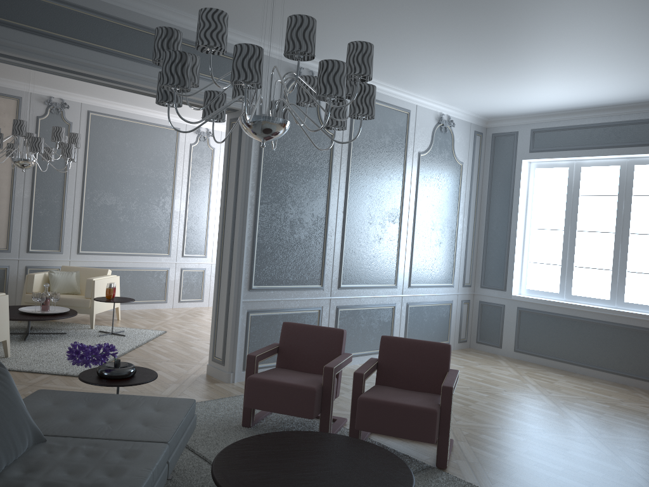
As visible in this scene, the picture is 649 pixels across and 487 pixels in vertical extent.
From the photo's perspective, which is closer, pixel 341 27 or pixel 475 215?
pixel 341 27

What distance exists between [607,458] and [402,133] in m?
3.45

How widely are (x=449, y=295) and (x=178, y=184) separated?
413 centimetres

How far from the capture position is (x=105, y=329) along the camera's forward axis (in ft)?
20.3

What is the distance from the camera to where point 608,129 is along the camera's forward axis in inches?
225

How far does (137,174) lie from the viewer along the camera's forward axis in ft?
25.1

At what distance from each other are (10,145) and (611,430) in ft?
19.7

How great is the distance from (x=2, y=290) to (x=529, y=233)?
620cm

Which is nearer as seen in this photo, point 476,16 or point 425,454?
point 425,454

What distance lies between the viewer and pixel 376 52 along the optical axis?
4557 mm

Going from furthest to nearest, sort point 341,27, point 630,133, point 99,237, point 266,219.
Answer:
point 99,237 > point 630,133 > point 266,219 > point 341,27

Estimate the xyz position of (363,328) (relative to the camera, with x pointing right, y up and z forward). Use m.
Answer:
(0.38, -0.93, 5.51)

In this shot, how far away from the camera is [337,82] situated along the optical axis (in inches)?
84.8

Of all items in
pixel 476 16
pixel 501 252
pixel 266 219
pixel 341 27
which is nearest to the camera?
pixel 476 16

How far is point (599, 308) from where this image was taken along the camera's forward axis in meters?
5.69

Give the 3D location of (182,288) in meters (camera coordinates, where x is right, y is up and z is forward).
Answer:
(-2.07, -0.79, 8.20)

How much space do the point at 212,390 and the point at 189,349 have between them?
1396 millimetres

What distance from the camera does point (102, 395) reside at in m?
2.81

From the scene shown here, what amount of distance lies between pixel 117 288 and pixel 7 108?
2.45 metres

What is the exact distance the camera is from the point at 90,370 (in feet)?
10.3

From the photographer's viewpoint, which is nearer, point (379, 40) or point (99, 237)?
point (379, 40)

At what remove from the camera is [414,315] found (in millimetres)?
6036

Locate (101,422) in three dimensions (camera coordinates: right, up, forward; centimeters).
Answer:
(-98, -83, 246)
